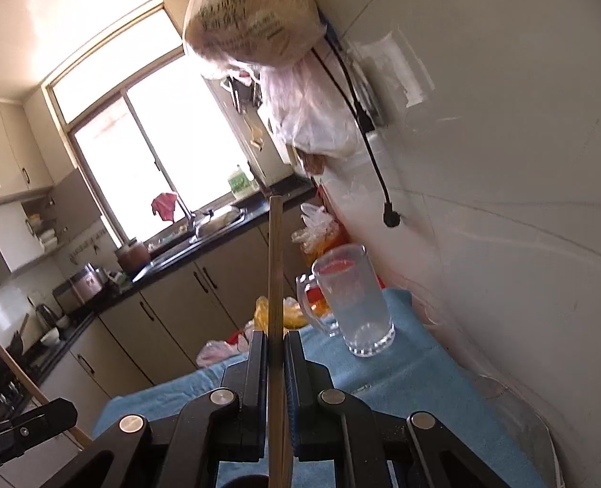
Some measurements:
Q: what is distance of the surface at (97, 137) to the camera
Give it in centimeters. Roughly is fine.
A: It's about 169cm away.
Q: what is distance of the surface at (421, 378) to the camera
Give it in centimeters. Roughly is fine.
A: It's about 32cm away.
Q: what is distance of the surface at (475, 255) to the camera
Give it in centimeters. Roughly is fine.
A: It's about 38cm away.
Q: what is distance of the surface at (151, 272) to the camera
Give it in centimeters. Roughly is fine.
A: It's about 143cm away.
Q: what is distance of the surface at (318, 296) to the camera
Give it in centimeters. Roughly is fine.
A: It's about 93cm away.
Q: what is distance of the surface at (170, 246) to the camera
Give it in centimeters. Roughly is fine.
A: It's about 185cm away.
